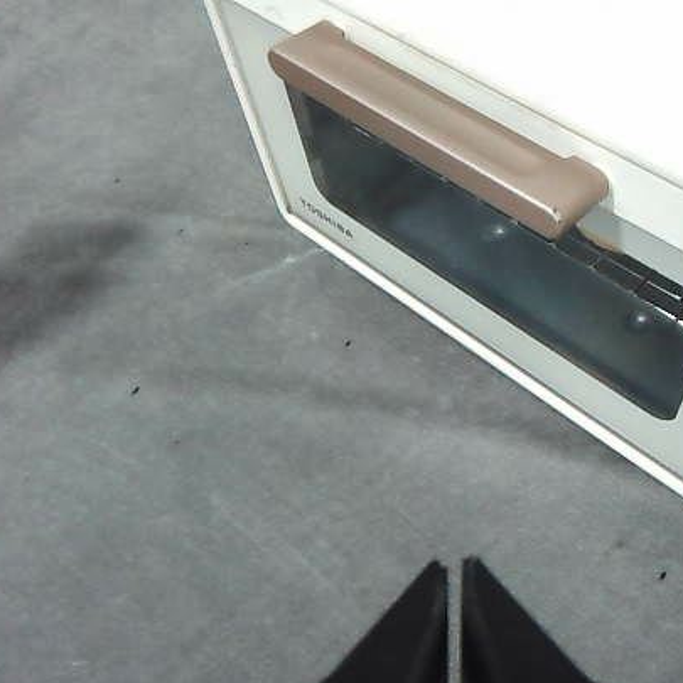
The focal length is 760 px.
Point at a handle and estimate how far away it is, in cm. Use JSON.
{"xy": [543, 189], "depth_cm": 23.9}
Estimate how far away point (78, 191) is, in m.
0.52
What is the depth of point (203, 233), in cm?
49.9
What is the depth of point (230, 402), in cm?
43.3
